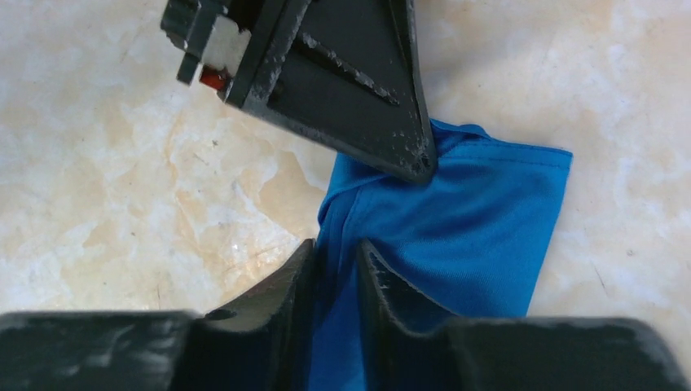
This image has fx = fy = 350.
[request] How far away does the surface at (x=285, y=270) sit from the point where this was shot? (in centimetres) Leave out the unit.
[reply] 10.7
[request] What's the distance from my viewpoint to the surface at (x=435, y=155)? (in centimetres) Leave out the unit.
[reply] 14.1
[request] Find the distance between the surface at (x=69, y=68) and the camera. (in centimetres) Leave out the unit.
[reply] 18.1
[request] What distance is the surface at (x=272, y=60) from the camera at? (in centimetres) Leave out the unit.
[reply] 8.1
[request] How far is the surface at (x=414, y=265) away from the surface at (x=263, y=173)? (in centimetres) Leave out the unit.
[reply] 8.0
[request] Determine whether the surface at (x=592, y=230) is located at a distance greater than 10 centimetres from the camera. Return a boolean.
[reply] True
